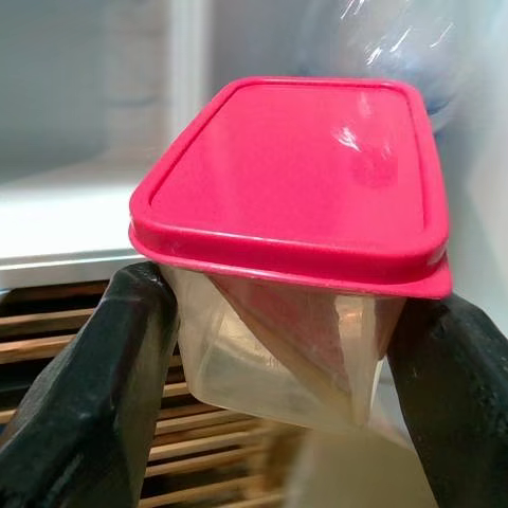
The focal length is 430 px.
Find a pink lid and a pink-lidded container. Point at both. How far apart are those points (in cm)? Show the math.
Pink lid: at (305, 182), depth: about 9.1 cm
Pink-lidded container: at (291, 216), depth: about 8.0 cm
Offset across the image: about 0.9 cm
Depth offset = 9.1 - 8.0 = 1.1 cm
Total distance = sqrt(offset across the image^2 + depth offset^2) = sqrt(0.9^2 + 1.1^2) = 1.4 cm
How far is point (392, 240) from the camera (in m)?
0.072
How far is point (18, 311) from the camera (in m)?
0.340
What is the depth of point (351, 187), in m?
0.089
